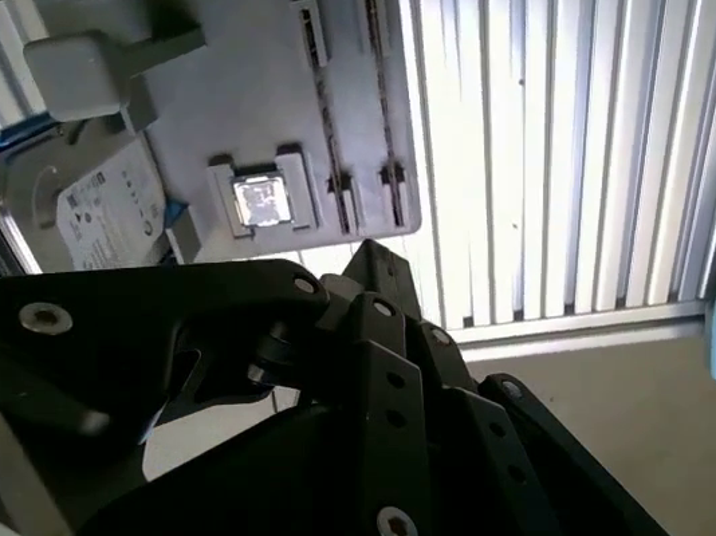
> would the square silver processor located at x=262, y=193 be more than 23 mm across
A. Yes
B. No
A.
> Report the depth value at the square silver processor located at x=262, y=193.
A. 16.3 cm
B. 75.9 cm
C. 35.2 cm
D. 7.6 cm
C.
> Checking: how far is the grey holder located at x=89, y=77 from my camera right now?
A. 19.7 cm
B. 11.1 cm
A.
